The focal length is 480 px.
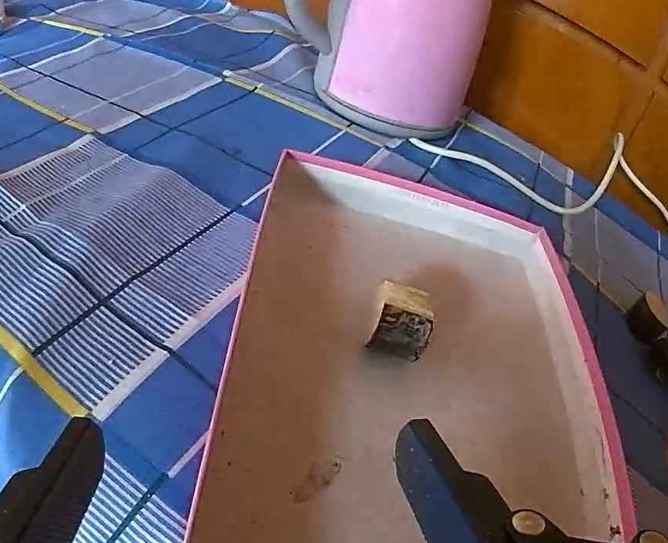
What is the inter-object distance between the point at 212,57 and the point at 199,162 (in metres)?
0.219

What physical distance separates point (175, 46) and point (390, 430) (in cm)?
45.8

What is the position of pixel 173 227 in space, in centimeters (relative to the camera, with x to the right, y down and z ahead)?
(-8.8, -2.5, 25.3)

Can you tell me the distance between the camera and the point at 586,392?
22.5cm

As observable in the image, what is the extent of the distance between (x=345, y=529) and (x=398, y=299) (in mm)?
101

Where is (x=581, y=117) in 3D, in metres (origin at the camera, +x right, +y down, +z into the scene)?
(0.301, -0.182, 0.494)

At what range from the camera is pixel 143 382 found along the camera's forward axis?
17.8 centimetres

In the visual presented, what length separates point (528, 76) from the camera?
0.500 m

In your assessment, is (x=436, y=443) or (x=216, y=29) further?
(x=216, y=29)

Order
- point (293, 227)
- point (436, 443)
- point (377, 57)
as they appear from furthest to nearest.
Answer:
1. point (377, 57)
2. point (293, 227)
3. point (436, 443)

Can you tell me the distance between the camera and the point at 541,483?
198 mm

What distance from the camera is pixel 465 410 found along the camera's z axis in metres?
0.216

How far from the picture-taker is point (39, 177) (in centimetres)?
25.4

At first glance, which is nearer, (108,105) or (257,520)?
(257,520)

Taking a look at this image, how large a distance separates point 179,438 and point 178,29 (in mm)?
517

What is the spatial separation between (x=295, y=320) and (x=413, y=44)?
0.265 meters

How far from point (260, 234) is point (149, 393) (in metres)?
0.091

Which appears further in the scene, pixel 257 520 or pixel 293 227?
pixel 293 227

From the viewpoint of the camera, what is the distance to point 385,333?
8.20 inches

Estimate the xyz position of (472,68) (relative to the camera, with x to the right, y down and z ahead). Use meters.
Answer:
(0.136, -0.188, 0.406)

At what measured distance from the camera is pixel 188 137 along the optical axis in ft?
1.075

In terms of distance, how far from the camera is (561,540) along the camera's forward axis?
0.070 m

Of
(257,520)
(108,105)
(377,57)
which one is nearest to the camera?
(257,520)
